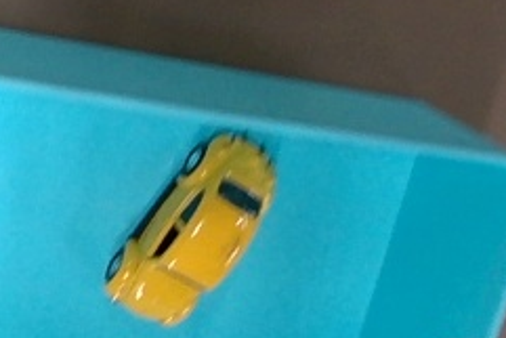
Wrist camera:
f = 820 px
<question>Give your best guess for how wide the yellow beetle car is. Use a full sentence.</question>
<answer>For the yellow beetle car, the width is 52 millimetres.</answer>
<question>Okay, and how long is the yellow beetle car? Use a full sentence.</question>
<answer>At full length, the yellow beetle car measures close to 104 millimetres.</answer>
<question>How far into the scene is the yellow beetle car, counting from the camera? Use a full sentence.</question>
<answer>The scene depth at the yellow beetle car is 394 millimetres.</answer>
